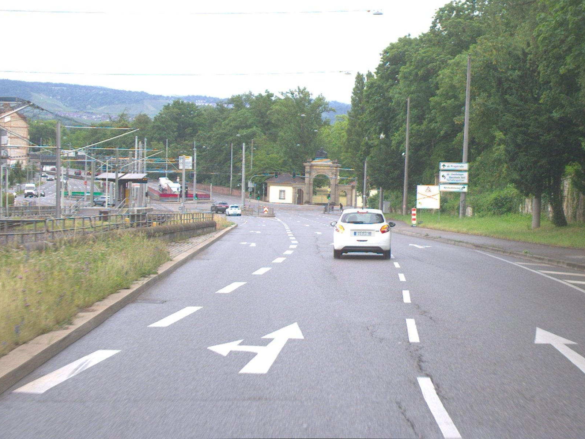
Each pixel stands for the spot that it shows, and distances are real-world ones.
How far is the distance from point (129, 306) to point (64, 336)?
4133 millimetres

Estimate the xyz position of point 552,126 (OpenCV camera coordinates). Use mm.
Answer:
(11050, -3908, 53058)

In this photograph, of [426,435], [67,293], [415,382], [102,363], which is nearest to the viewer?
[426,435]

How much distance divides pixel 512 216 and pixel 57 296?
65.1 meters

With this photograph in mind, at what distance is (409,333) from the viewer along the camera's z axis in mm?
15552

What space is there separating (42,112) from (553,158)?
21.7 meters

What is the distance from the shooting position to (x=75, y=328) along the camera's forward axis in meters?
14.1

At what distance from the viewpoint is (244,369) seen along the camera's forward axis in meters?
12.0

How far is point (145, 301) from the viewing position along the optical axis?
2008 cm

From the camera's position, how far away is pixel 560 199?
57831 millimetres

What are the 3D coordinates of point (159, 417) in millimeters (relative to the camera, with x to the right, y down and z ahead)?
(-984, 1456, 9292)

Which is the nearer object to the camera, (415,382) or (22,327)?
(415,382)

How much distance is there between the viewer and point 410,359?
1301cm

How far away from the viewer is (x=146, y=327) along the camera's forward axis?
651 inches

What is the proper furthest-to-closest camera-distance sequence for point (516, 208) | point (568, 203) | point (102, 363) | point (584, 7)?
point (516, 208)
point (568, 203)
point (584, 7)
point (102, 363)

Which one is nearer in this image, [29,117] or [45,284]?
[45,284]

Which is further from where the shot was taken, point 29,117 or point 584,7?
point 29,117

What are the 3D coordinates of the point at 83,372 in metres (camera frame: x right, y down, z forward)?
(-1.95, 1.42, 11.72)

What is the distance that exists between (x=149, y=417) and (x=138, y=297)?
10526mm

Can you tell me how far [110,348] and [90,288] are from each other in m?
4.23

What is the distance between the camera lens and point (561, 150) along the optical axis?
5365cm

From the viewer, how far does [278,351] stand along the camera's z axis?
44.1 ft

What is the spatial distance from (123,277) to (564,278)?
12.2m
